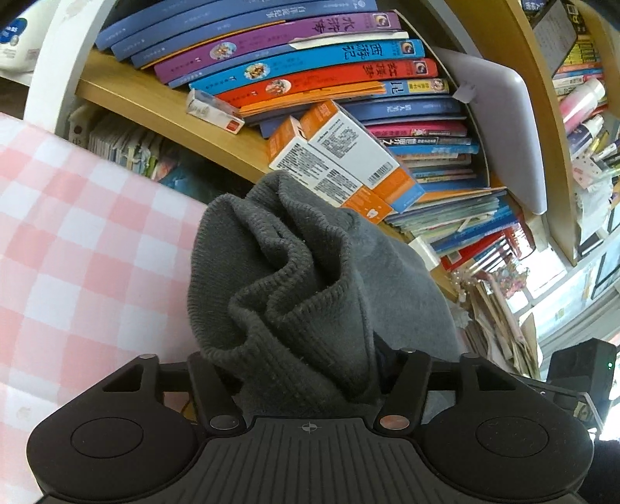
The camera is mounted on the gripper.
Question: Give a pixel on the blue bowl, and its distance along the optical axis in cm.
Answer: Not visible.

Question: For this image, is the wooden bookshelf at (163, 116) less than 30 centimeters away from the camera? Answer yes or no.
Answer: Yes.

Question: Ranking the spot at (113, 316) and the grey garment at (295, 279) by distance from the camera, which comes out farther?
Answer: The spot at (113, 316).

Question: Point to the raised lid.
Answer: No raised lid visible.

